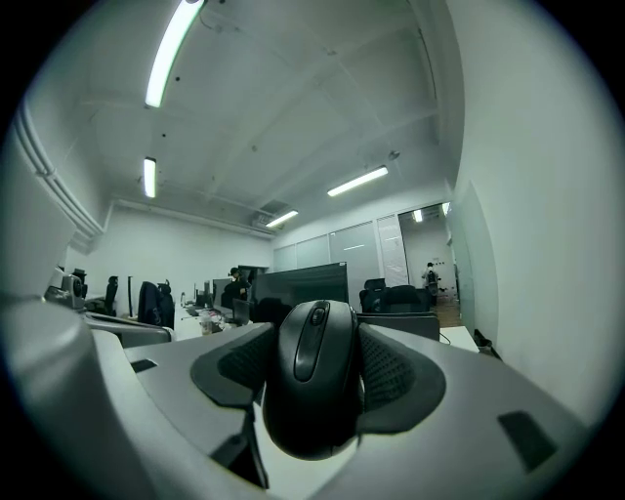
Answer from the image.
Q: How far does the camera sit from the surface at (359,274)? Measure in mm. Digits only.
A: 3443
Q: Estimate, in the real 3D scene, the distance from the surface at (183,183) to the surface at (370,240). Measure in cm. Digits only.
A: 503.9
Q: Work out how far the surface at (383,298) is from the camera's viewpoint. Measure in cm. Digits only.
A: 158.9
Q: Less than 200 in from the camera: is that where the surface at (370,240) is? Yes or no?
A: Yes.
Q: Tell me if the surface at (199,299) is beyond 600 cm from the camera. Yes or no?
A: No.
